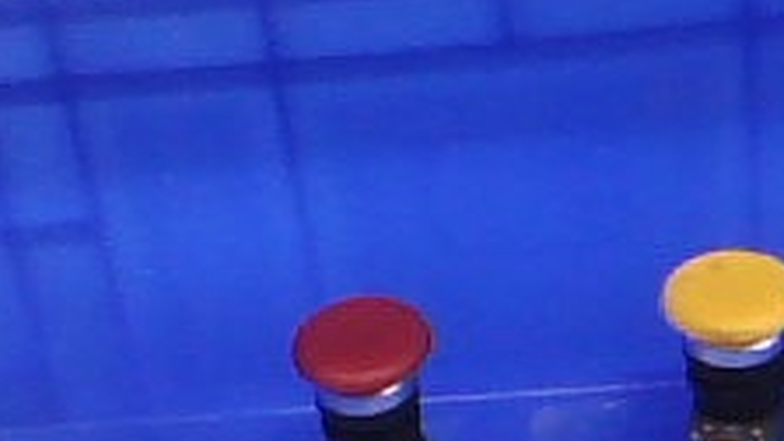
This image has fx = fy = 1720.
### Let's figure out how wide the red button at pixel (365, 344) is. Tell me briefly.
I'd say 0.038 meters.

### How much distance separates the camera from the yellow button at pixel (736, 299)? Tell me briefly.
Estimated at 0.464 meters.

